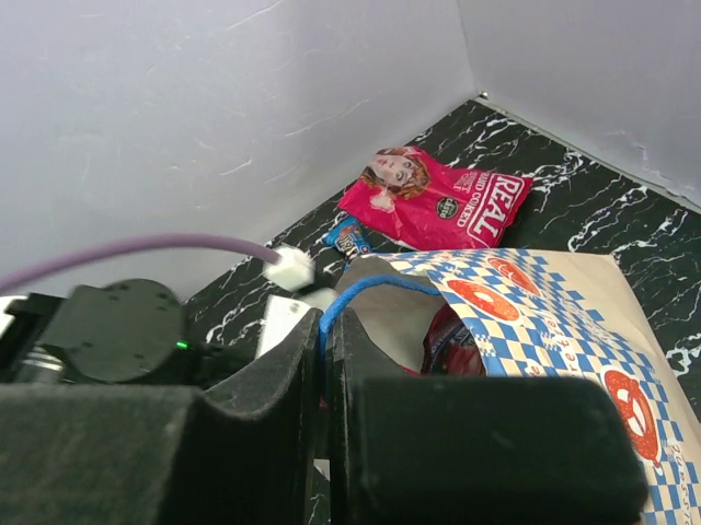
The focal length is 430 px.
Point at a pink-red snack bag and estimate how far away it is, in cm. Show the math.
Pixel: (427, 205)
Edges: (356, 182), (511, 223)
Size in pixels = sqrt((511 - 356)^2 + (223 - 182)^2) = 160 px
Actual size: about 22.6 cm
Distance from the camera = focal length * actual size / size in pixels = 430 * 22.6 / 160 = 60.7 cm
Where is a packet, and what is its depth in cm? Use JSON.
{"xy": [451, 352], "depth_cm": 46.6}
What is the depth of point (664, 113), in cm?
52.6
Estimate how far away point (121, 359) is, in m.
0.20
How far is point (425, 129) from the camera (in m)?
0.84
